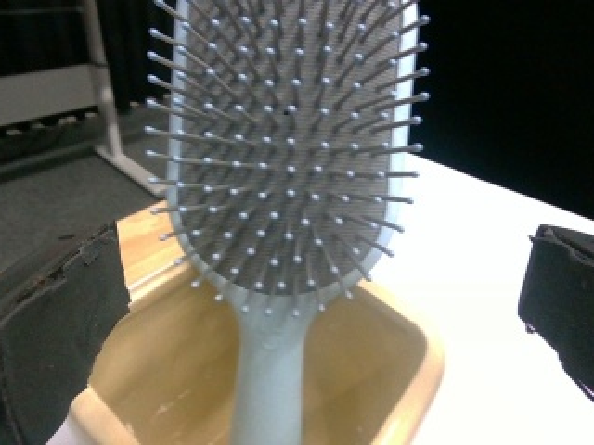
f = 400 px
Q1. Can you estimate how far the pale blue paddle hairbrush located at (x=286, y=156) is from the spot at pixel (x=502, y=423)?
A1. approx. 0.203 metres

